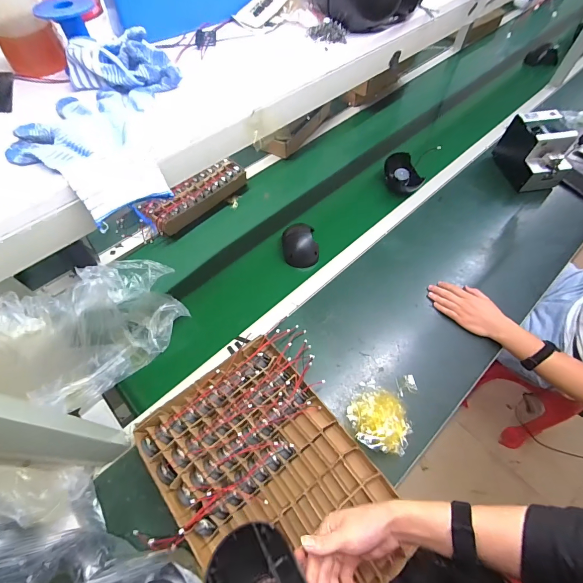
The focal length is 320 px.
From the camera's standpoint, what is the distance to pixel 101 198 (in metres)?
0.30

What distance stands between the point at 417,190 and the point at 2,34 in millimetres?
953

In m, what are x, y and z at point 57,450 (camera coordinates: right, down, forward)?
(-0.353, 0.240, 0.488)

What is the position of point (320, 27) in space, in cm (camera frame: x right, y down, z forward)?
(3.9, -35.5, 43.6)

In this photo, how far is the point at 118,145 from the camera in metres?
0.31

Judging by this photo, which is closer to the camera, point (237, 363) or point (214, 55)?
point (214, 55)

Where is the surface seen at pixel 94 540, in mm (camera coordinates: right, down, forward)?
(-305, 384, 500)

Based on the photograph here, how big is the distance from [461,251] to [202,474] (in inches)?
33.68

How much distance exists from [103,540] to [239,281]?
1.920ft

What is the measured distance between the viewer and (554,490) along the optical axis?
122.7 centimetres

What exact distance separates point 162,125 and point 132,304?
51.4 cm

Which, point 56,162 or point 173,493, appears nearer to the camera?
point 56,162

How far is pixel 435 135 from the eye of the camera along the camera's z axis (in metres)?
1.76

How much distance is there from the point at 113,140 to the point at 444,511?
1.779 ft

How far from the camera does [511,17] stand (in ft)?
5.66

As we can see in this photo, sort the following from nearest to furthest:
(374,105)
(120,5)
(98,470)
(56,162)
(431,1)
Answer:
(56,162) < (120,5) < (431,1) < (98,470) < (374,105)

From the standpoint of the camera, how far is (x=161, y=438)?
1.996 ft

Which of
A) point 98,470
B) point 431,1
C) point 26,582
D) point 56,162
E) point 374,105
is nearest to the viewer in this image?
point 56,162

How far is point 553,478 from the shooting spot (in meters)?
1.23

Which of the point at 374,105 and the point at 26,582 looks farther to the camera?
the point at 374,105

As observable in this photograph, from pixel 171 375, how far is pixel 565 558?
0.72m

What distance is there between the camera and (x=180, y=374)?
790mm

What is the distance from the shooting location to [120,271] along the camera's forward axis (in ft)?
2.78
